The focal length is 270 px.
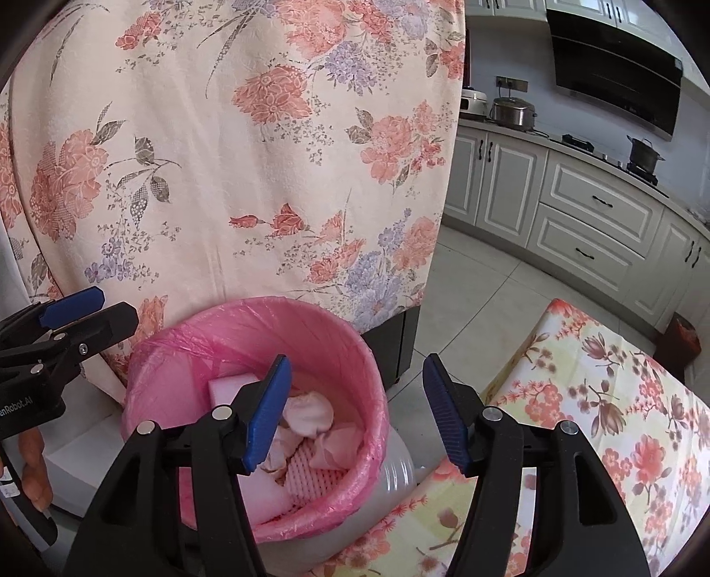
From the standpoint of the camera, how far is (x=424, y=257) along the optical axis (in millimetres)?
584

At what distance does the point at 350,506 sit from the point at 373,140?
421 millimetres

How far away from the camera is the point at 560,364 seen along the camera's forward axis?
0.899 ft

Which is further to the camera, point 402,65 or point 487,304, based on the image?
point 487,304

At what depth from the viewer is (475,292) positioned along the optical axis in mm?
1317

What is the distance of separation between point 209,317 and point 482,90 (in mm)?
2306

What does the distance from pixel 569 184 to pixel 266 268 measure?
5.023 feet

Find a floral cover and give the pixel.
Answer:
(599, 422)

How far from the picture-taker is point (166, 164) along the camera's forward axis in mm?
200

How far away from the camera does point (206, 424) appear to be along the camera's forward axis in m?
0.067

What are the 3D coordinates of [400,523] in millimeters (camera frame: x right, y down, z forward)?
(37, 195, 168)

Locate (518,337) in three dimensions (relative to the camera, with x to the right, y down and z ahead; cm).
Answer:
(72.7, 19.6, 106.8)

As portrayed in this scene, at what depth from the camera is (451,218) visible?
1.785 m

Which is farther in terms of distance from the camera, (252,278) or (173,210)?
(252,278)

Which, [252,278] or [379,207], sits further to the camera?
[379,207]

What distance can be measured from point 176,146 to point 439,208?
483 mm

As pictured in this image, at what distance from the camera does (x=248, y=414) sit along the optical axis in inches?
3.03

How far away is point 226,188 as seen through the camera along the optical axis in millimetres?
258
